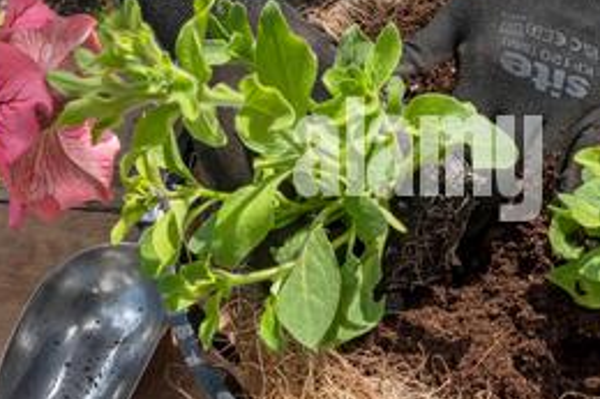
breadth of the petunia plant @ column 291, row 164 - 0.184m
